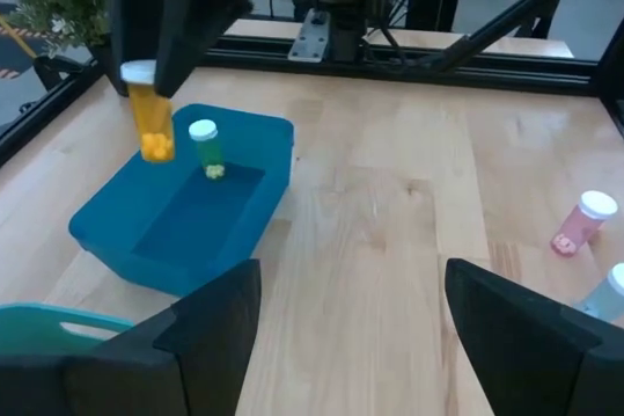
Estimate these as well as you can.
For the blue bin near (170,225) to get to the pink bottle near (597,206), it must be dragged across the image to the right.
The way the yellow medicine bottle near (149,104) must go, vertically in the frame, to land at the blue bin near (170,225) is down.
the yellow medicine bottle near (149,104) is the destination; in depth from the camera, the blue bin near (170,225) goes closer
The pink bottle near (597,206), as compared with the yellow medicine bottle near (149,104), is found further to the right in the image.
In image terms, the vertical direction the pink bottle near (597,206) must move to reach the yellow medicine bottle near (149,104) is up.
